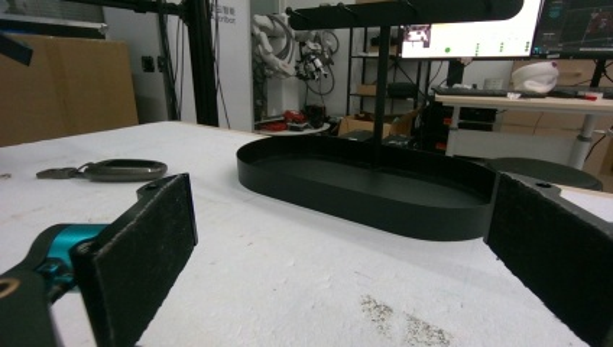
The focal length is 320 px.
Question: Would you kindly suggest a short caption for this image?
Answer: Gripper view of a workshop tabletop

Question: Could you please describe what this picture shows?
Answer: A robot gripper faces a white tabletop holding a black oval tray with an upright post and a key fob, with a robot arm, shelves and monitors in the background.

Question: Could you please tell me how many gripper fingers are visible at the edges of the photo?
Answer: Two gripper fingers

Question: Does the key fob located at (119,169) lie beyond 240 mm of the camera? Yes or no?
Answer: yes

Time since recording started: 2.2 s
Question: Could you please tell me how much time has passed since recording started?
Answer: 2.2 s

